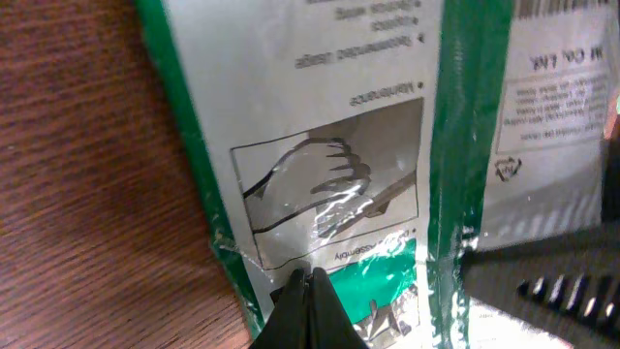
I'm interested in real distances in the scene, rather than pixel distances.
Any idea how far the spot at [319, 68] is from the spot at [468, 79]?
roughly 4.8 cm
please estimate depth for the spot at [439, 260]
11.5 cm from the camera.
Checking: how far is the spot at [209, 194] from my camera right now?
The camera is 7.6 cm from the spot at [209, 194].
